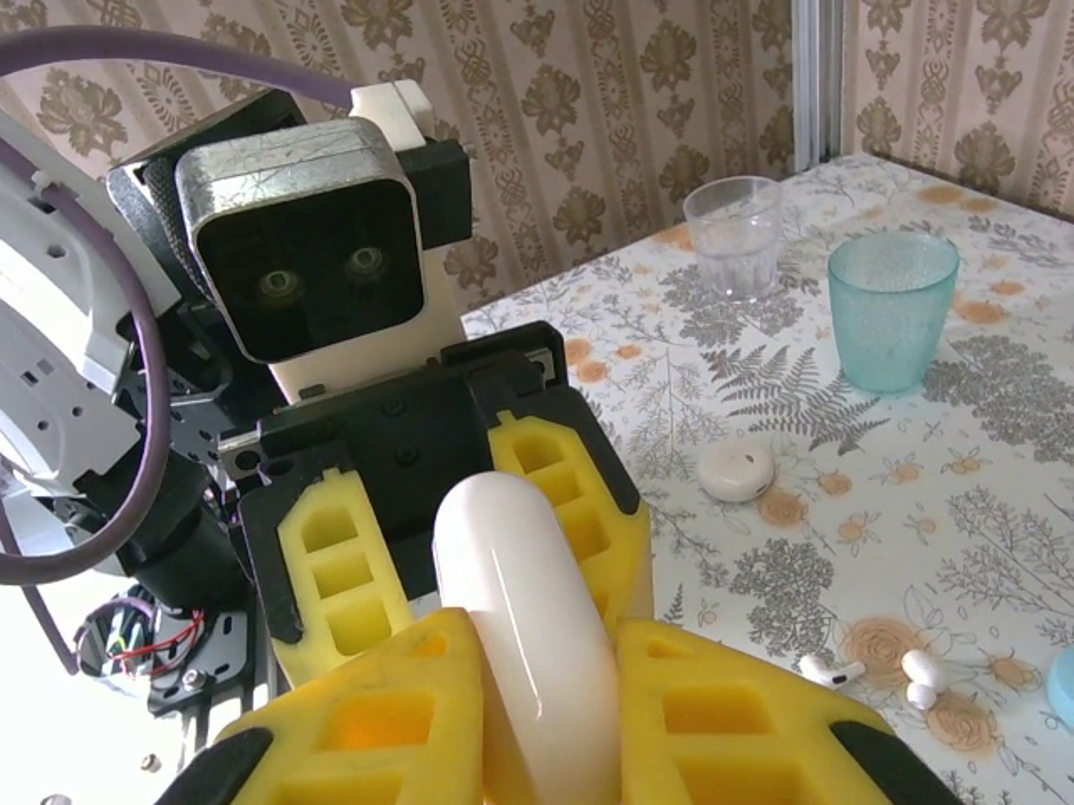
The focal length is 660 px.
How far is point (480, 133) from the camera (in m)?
0.702
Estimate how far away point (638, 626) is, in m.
0.085
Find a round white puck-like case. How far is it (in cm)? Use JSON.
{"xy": [739, 468], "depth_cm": 42.9}
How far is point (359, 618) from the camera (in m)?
0.125
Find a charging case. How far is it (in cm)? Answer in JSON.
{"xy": [521, 621], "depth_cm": 8.6}
